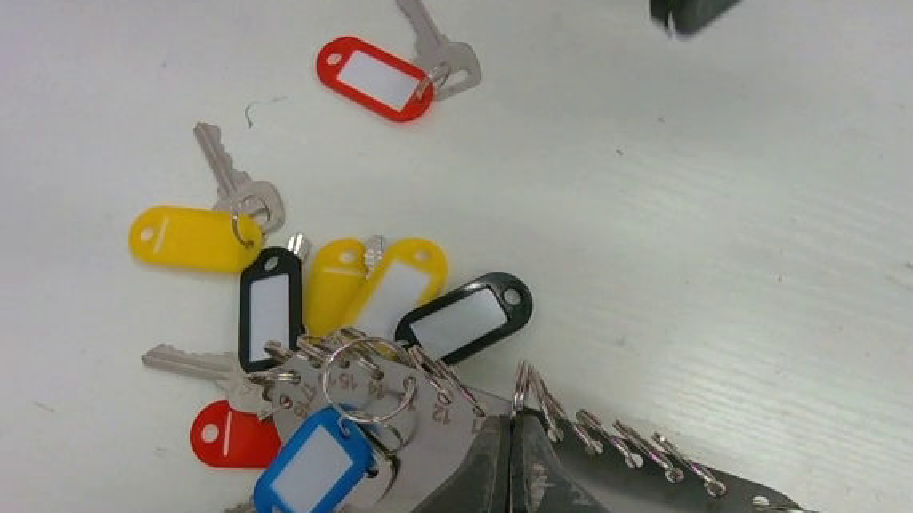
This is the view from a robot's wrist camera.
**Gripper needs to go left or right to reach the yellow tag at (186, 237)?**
left

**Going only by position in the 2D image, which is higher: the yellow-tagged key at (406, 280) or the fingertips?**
The yellow-tagged key at (406, 280).

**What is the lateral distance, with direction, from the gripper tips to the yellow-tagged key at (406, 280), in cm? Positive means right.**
-3.6

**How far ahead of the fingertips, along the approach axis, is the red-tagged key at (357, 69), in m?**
0.146

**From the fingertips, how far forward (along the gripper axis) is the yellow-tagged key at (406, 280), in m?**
0.072

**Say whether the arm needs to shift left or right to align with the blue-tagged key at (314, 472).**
left

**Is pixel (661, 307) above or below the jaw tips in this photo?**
Above.

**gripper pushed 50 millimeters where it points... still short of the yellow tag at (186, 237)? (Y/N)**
Y.

